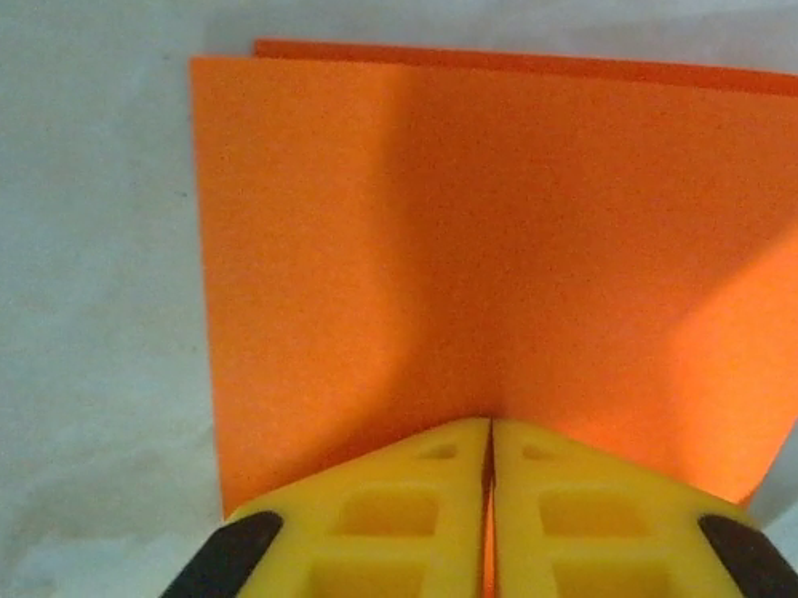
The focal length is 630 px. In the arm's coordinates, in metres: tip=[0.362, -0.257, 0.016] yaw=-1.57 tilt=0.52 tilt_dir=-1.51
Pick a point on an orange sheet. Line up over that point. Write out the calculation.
Orange sheet: pixel (624, 255)
Going straight down, the gripper lands at: (487, 447)
Error right in the image ≈ 0.020 m
Error up in the image ≈ 0.029 m
Image right, in the arm's axes = (cos(yaw), sin(yaw)) = (cos(-1.57), sin(-1.57)) = (0.001, -1.000)
Image up, in the arm's axes = (-sin(yaw), cos(yaw)) = (1.000, 0.001)
Move = error right × image right + error up × image up = 0.020 × (0.001, -1.000) + 0.029 × (1.000, 0.001) = (0.029, -0.020) m
Goal = tip + move = (0.362, -0.257) + (0.029, -0.020) = (0.391, -0.277) m
Length of the move = √(0.029² + (-0.020)²) = 0.035 m
Lined up before the move (within 0.02 m)? 0.035 ≥ 0.02, so no
